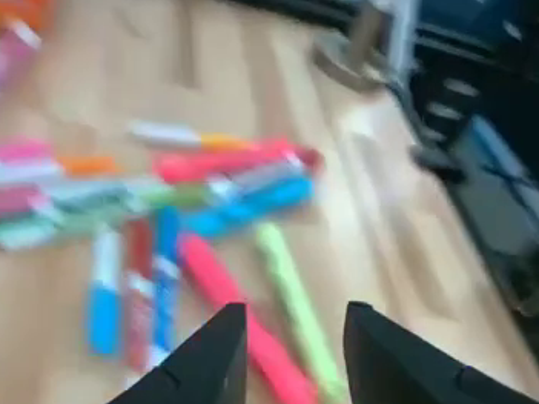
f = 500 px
is the red marker located at (138, 321) on the gripper's right side
True or false?
=> false
How far ahead of the fingertips, along the gripper's axis, is the red marker located at (138, 321) (centimetres)? Just the number.
=> 13.6
